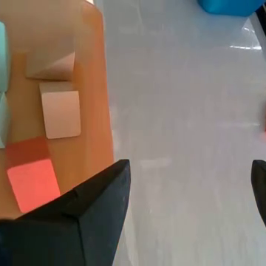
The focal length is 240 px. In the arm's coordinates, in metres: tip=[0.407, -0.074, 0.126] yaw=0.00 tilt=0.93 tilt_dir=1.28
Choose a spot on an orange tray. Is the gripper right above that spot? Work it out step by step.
Orange tray: at (19, 111)
Where the gripper would land: (125, 219)
Offset right in the image ≈ -0.105 m
Offset up in the image ≈ 0.084 m
Image right, in the arm's axes = (cos(yaw), sin(yaw)) = (cos(0.00), sin(0.00)) = (1.000, 0.000)
Image up, in the arm's axes = (-sin(yaw), cos(yaw)) = (0.000, 1.000)
Move = offset right · image right + offset up · image up = -0.105 · (1.000, 0.000) + 0.084 · (0.000, 1.000) = (-0.105, 0.084) m
Target = tip + move = (0.407, -0.074) + (-0.105, 0.084) = (0.302, 0.010) m
Distance to move = √((-0.105)² + 0.084²) = 0.134 m
Lined up (within 0.02 m)? 0.134 ≥ 0.02, so no
